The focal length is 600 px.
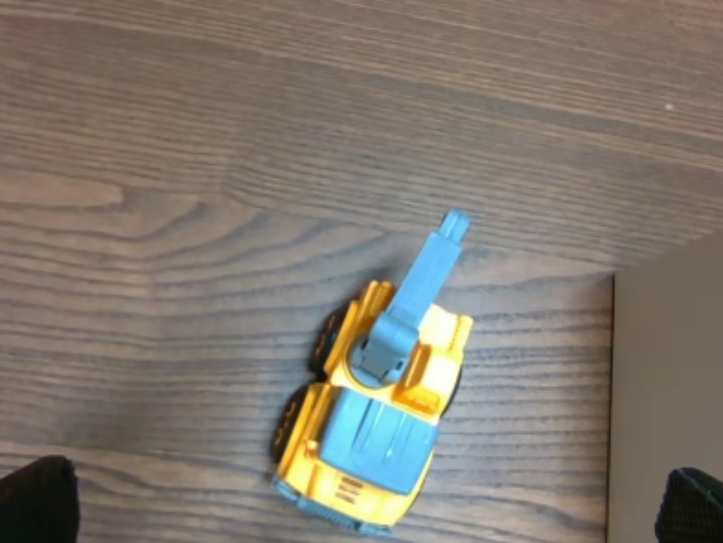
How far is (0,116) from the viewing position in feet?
0.958

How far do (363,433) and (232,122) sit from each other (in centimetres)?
17.9

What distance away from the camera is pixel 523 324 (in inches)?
12.12

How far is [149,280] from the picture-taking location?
28.3cm

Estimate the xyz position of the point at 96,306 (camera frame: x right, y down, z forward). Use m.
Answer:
(-0.122, 0.016, 0.276)

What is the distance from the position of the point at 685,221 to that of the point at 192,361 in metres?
0.281

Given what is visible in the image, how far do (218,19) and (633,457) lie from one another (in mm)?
308

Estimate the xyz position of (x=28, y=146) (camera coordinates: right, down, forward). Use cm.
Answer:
(-16.1, -6.0, 29.1)

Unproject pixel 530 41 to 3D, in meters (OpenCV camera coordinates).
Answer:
(0.101, -0.137, 0.354)

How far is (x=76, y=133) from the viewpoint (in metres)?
0.296

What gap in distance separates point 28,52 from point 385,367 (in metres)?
0.242

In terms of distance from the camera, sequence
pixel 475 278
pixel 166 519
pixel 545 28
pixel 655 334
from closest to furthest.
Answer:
pixel 166 519, pixel 655 334, pixel 475 278, pixel 545 28

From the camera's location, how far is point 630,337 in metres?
0.299

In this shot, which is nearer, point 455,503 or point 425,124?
point 455,503

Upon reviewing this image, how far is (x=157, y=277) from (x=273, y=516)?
0.401ft

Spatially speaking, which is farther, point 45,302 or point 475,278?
point 475,278

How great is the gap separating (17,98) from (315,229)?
16.0 centimetres

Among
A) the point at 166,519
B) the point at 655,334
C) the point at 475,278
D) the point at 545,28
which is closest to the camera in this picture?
the point at 166,519

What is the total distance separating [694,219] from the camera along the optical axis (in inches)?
13.42

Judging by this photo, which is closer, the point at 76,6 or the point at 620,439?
the point at 620,439

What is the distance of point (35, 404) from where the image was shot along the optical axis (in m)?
0.262

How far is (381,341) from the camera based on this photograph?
0.699 feet

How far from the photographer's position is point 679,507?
0.291ft
